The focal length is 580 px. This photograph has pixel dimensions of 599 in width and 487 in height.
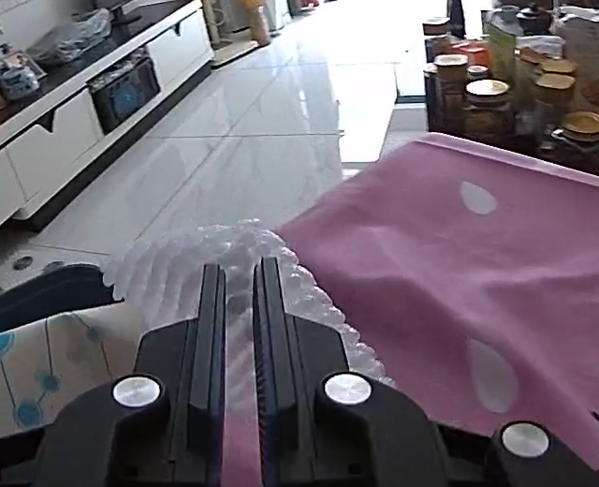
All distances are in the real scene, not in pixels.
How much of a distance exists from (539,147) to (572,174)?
64.8 cm

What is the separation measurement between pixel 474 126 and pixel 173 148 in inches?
57.23

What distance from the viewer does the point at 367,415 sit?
0.077 metres

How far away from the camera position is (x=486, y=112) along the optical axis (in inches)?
39.34

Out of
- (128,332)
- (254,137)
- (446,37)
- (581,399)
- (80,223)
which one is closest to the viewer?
(128,332)

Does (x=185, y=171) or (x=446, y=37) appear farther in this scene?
(x=185, y=171)

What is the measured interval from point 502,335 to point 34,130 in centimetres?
182.1

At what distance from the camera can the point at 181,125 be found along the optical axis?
2387 millimetres

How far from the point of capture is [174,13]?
2490mm

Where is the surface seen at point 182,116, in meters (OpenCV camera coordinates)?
(-0.512, -0.554, 2.453)

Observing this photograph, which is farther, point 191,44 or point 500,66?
point 191,44

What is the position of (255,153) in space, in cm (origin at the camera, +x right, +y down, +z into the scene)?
(-15.7, -32.6, 206.4)

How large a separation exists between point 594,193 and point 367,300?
0.179 meters

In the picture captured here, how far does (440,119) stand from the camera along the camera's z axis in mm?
1138

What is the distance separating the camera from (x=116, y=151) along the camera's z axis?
219.6cm

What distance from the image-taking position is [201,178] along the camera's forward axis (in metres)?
1.977

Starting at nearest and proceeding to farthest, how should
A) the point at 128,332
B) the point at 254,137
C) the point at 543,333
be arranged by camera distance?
1. the point at 128,332
2. the point at 543,333
3. the point at 254,137

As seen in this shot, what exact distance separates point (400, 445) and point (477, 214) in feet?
1.027

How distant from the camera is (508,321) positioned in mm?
278

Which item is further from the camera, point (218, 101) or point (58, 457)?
point (218, 101)

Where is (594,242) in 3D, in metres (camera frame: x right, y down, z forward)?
(0.179, 0.006, 0.316)

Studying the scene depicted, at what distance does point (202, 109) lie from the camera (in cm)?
248.6

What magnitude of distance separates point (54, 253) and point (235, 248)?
5.675ft
